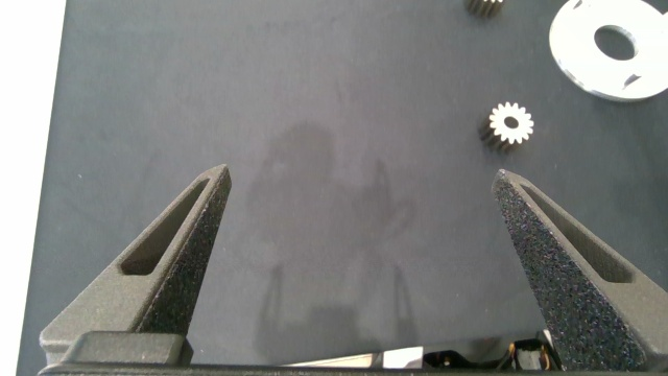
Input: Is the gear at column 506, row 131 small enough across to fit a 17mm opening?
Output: No
